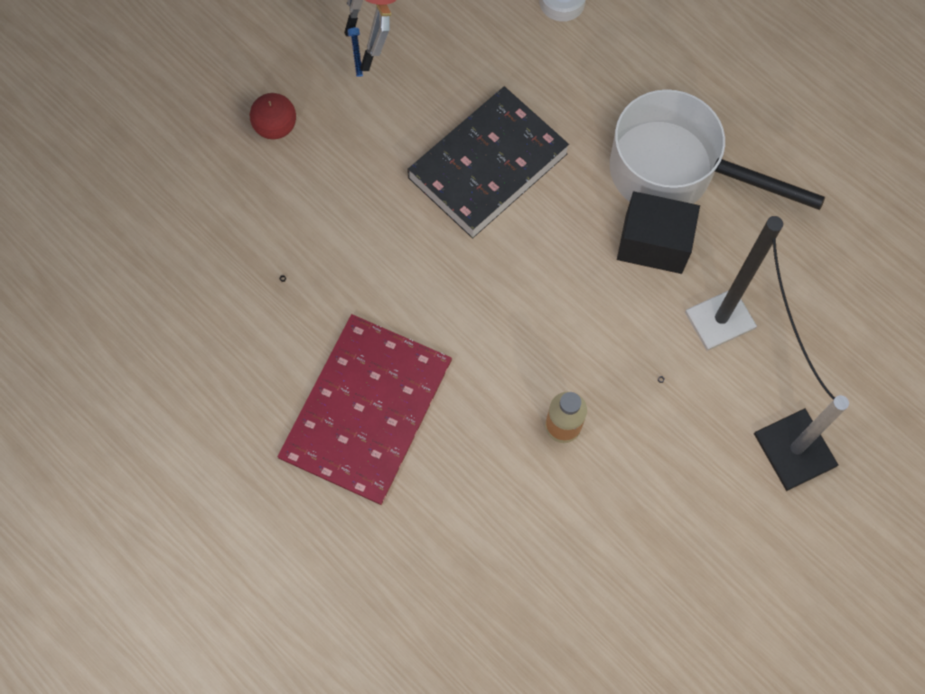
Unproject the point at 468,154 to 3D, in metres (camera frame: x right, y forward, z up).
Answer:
(0.009, 2.077, 0.306)

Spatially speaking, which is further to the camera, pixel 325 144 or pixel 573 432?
pixel 325 144

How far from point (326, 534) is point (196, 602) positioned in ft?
0.68

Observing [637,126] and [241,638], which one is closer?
[241,638]

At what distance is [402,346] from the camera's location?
6.534 feet

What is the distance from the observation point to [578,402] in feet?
6.08

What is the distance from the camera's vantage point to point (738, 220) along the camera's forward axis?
81.99 inches

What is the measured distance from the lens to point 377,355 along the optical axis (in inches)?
78.19

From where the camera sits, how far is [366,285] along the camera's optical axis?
203.6 centimetres

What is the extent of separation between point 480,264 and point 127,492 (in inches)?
25.01

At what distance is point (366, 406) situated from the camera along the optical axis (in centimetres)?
195.9

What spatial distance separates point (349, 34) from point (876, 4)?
899 millimetres

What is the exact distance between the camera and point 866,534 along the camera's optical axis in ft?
6.29

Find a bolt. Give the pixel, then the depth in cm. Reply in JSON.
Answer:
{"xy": [356, 50], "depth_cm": 207.9}

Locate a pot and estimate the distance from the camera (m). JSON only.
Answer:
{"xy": [680, 152], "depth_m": 2.118}

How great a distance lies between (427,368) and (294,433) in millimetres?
221

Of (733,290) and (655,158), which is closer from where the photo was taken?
(733,290)

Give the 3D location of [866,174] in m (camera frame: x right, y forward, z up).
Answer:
(0.652, 2.114, 0.278)

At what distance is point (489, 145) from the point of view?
2083 mm
